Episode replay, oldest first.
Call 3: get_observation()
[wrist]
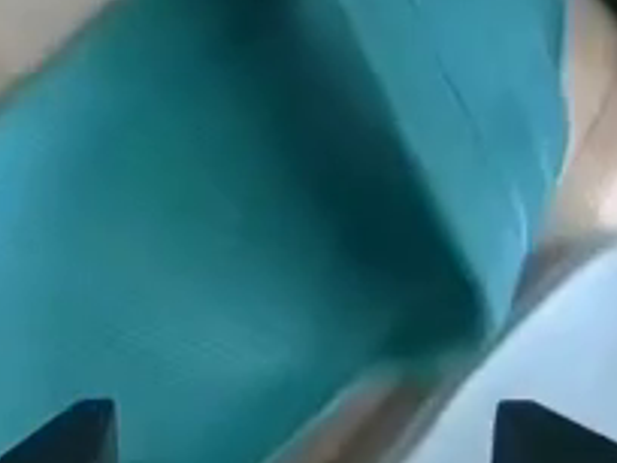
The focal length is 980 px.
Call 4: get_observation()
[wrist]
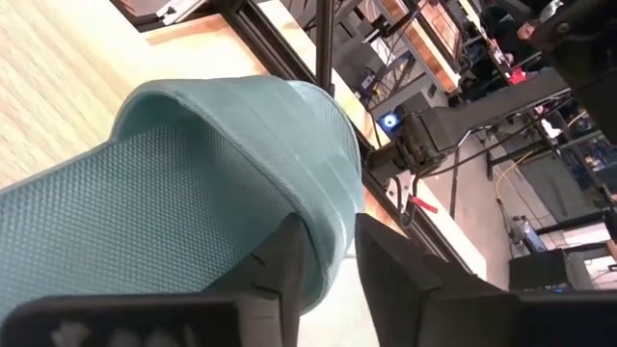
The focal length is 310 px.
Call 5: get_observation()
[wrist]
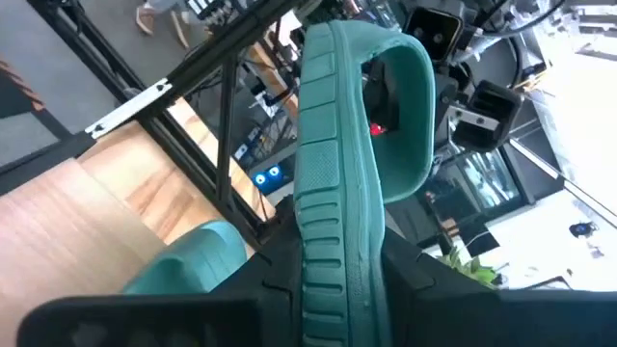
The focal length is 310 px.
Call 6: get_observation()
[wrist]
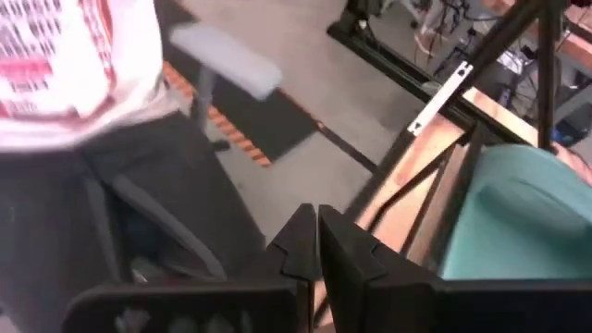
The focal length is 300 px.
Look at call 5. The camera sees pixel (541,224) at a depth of 352.0 centimetres.
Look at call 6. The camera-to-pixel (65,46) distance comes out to 44.6 centimetres.
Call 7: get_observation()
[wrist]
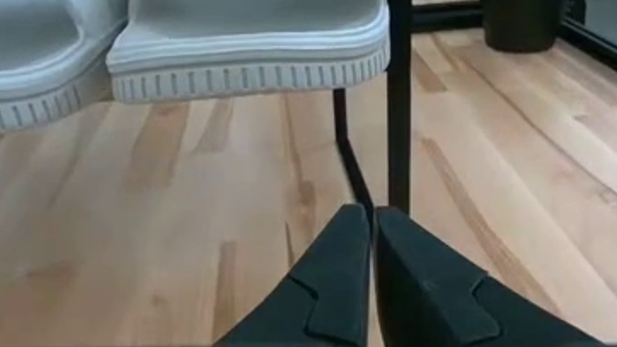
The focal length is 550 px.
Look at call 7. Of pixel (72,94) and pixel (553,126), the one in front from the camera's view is pixel (72,94).
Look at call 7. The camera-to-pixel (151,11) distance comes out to 20.4 centimetres.
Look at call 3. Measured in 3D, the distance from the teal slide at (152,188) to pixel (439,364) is 8.0 centimetres.
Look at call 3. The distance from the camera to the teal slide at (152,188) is 19.6 centimetres.
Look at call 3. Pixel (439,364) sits 23.0 centimetres from the camera.
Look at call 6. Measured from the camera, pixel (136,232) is 56.2 centimetres away.
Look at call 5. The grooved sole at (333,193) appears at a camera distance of 8.5 centimetres.
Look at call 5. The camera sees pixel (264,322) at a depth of 4.1 centimetres.
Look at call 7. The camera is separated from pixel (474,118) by 50.8 centimetres.
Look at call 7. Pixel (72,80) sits 18.1 centimetres from the camera.
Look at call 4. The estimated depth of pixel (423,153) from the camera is 45.5 centimetres.
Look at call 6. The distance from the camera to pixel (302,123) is 168.4 centimetres.
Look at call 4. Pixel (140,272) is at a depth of 11.6 centimetres.
